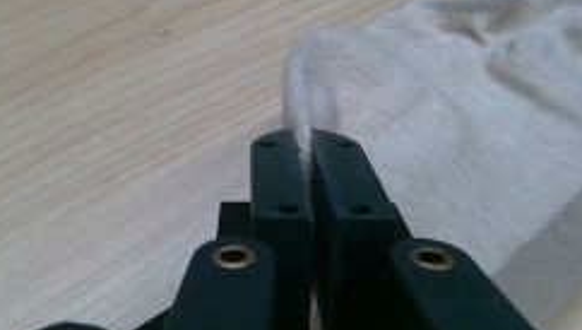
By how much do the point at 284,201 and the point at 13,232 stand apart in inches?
4.55

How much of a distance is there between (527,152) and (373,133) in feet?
0.14

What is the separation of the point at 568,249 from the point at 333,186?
85 millimetres

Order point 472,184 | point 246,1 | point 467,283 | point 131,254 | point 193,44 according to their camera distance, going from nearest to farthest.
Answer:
point 467,283, point 472,184, point 131,254, point 193,44, point 246,1

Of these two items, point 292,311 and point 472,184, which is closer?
point 292,311

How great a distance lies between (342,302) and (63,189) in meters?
0.12

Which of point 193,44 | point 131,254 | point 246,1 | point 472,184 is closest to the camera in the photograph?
point 472,184

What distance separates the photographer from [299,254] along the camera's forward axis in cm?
8.2

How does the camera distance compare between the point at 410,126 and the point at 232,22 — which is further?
the point at 232,22

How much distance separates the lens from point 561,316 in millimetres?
151

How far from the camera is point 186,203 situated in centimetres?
17.1

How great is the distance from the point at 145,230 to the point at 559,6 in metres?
0.16

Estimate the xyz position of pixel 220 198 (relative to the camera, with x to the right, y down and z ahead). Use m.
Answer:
(-0.024, 0.011, 0.173)

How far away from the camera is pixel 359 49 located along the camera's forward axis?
0.16 m

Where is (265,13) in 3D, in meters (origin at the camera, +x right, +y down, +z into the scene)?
(-0.012, -0.068, 0.233)

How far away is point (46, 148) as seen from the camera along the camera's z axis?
18.0 cm

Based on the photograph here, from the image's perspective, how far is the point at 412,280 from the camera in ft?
0.23

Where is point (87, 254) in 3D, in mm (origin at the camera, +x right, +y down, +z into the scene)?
(-63, 27, 158)

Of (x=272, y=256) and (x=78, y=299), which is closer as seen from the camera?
(x=272, y=256)

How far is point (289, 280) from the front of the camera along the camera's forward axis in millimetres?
82

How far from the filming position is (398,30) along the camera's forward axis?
17.8cm

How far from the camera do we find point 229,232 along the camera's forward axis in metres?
0.09
